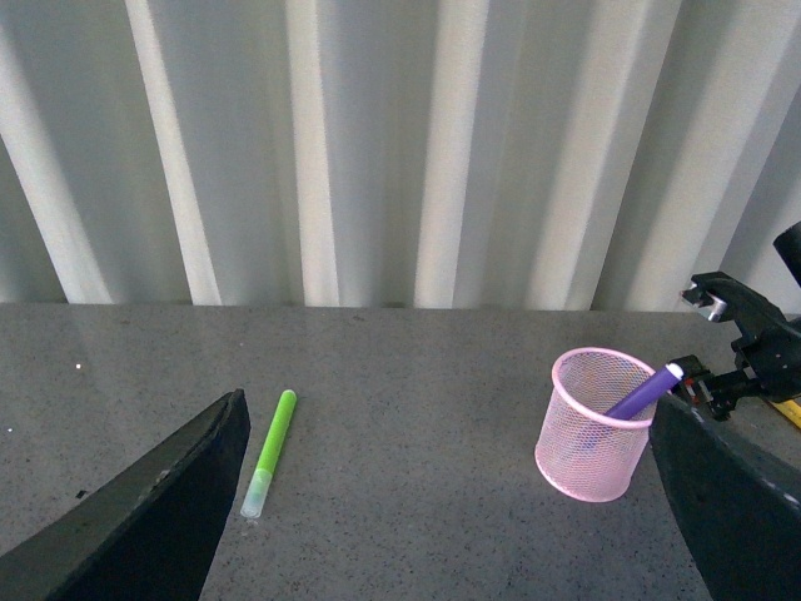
what sideways move puts the gripper in line with the green pen? left by 11.9 cm
What forward distance along the gripper's pointing direction separates the fingertips from the green pen? 21.2 cm
Point the gripper at the green pen: going by the camera picture, up or down? down
